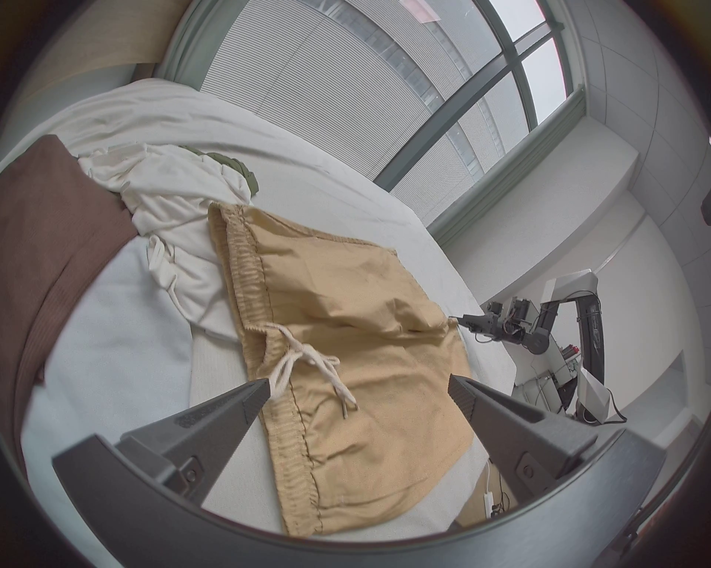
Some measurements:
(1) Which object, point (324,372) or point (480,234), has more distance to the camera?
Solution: My answer is point (480,234).
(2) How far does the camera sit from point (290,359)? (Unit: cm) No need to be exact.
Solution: Looks like 15 cm.
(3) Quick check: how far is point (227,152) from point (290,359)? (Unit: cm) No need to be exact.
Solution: It comes to 45 cm.
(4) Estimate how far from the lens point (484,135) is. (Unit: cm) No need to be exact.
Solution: Its depth is about 114 cm.
